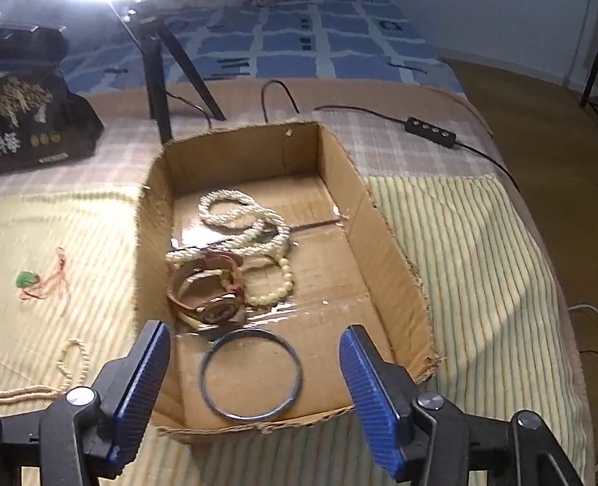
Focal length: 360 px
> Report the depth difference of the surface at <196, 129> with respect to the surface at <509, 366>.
20.6 centimeters
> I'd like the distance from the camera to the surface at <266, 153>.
35.5 centimeters
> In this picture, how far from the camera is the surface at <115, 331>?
26.2 centimeters
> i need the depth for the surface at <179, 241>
31.4 centimeters
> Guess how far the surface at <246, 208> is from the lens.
32.7 centimeters
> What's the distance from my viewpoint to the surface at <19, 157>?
38.7 centimeters
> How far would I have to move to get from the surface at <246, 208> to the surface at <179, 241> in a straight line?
6.9 centimeters
